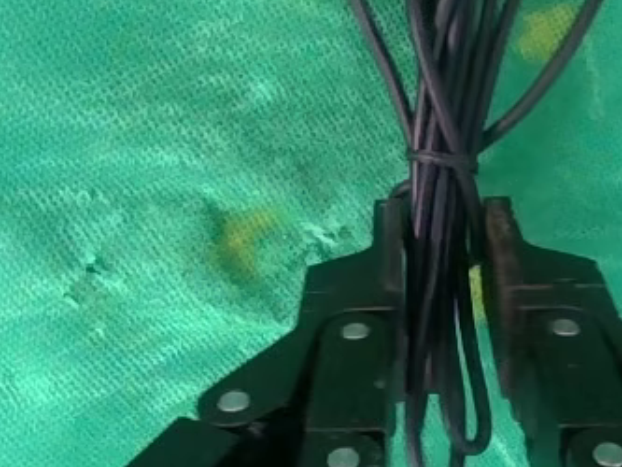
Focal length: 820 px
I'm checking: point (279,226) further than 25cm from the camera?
No.
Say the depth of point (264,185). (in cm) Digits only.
16.8
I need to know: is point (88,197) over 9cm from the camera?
Yes.
